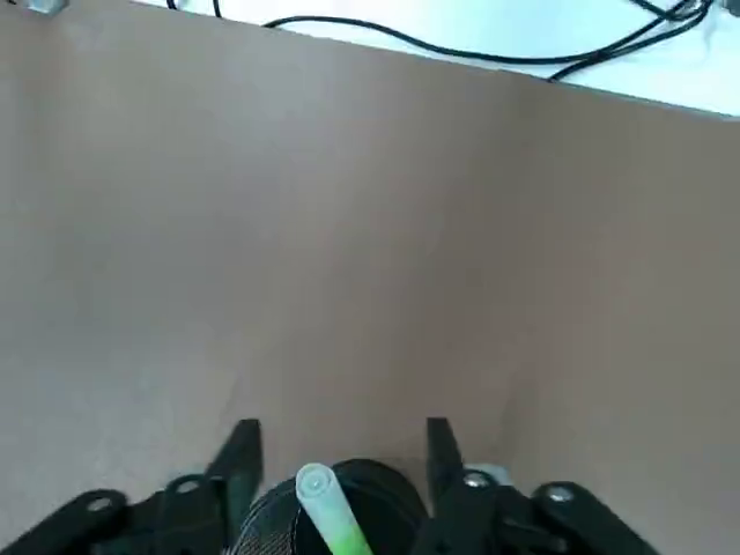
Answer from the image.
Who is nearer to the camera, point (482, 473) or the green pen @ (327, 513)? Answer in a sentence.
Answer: From the camera's viewpoint, the closer of point (482, 473) and the green pen @ (327, 513) is point (482, 473).
